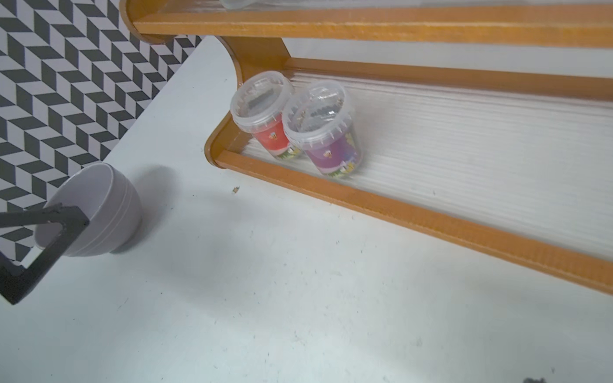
Q: From this vantage point, how far off is pixel <97, 92>? Roughly is fine. Tell me briefly.
A: Maybe 25 inches.
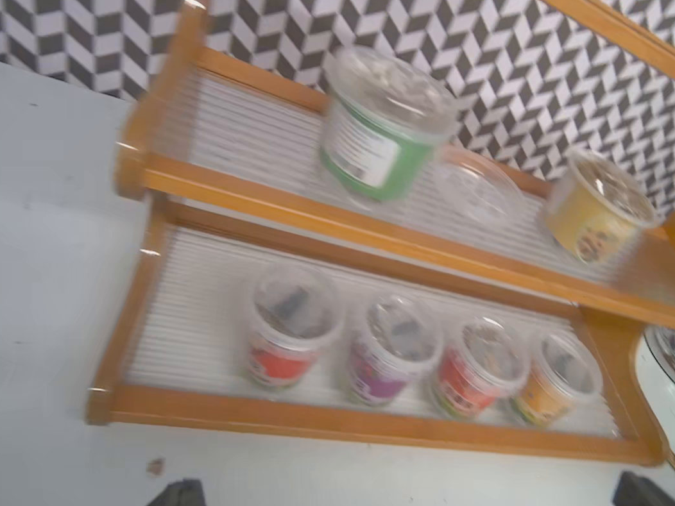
Q: From this vantage point, how far off is pixel <111, 84>? Roughly is fine. Tell me briefly.
A: Maybe 20 inches.
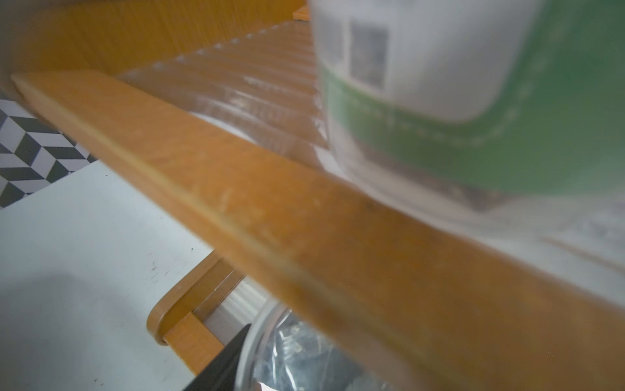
Q: From this vantage point, how far off is pixel <119, 278>? Roughly is fine. Tell me briefly.
A: Maybe 8 inches.
